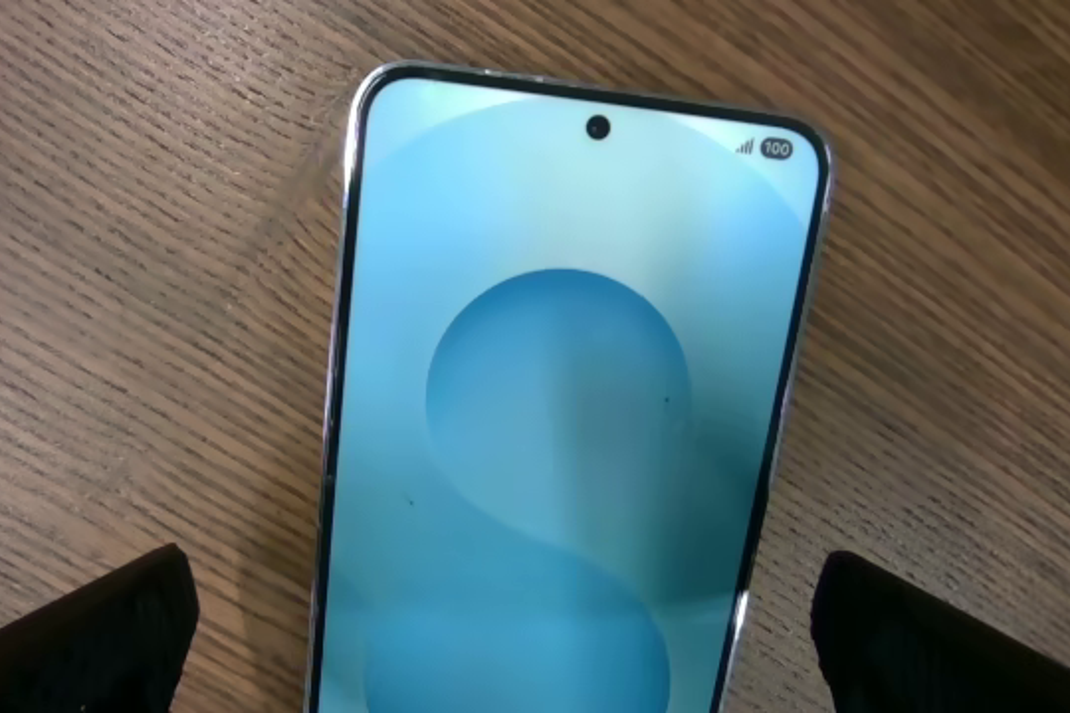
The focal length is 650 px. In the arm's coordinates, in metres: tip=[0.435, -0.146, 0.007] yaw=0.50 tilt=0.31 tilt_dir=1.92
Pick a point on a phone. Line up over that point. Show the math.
Phone: pixel (553, 397)
Where the gripper would land: (505, 555)
Error right in the image ≈ 0.008 m
Error up in the image ≈ 0.027 m
Image right, in the arm's axes = (cos(yaw), sin(yaw)) = (cos(0.50), sin(0.50)) = (0.878, 0.479)
Image up, in the arm's axes = (-sin(yaw), cos(yaw)) = (-0.479, 0.878)
Move = error right × image right + error up × image up = 0.008 × (0.878, 0.479) + 0.027 × (-0.479, 0.878) = (-0.006, 0.028) m
Goal = tip + move = (0.435, -0.146) + (-0.006, 0.028) = (0.429, -0.118) m
Length of the move = √((-0.006)² + 0.028²) = 0.029 m
Lined up before moving (within 0.02 m)? 0.029 ≥ 0.02, so no
